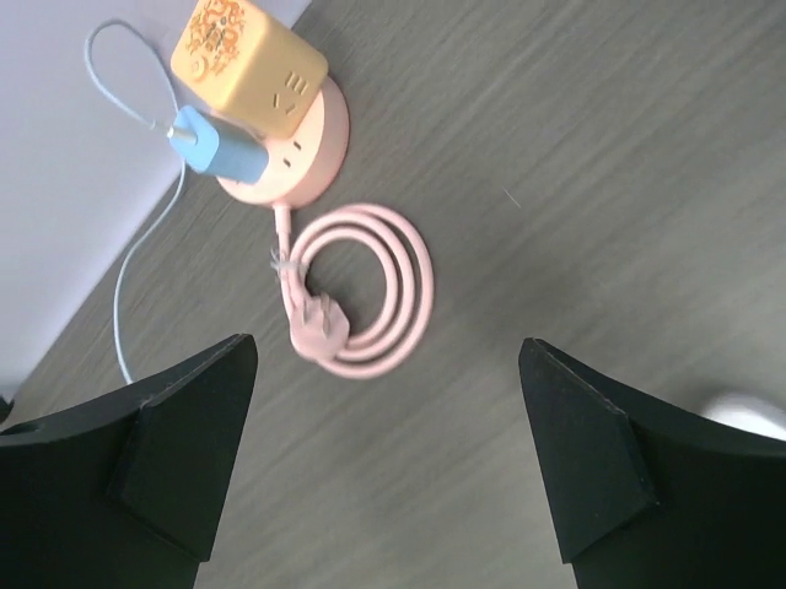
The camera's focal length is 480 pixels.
> In the camera image, which side of the gripper is the light-blue square plug on: left or right?
left
> Is rightward gripper motion going to take it away from the tan block adapter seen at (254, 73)?
yep
